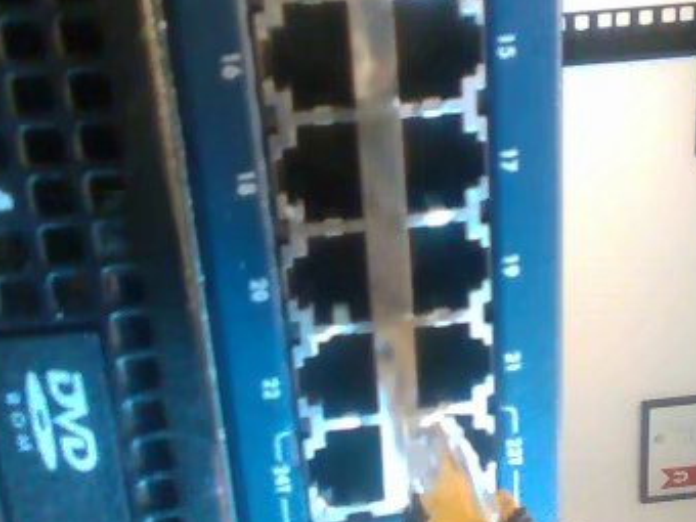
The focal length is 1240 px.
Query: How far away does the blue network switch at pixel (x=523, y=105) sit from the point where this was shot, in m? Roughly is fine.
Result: 0.15 meters
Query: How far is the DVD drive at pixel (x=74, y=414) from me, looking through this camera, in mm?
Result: 148 millimeters
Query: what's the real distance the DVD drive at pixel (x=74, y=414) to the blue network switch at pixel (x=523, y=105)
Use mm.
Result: 63 millimeters
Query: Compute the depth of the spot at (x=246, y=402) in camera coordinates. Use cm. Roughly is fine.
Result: 16 centimeters
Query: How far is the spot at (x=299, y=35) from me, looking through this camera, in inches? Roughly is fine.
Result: 6 inches
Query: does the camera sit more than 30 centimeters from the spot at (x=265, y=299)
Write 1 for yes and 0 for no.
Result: 0
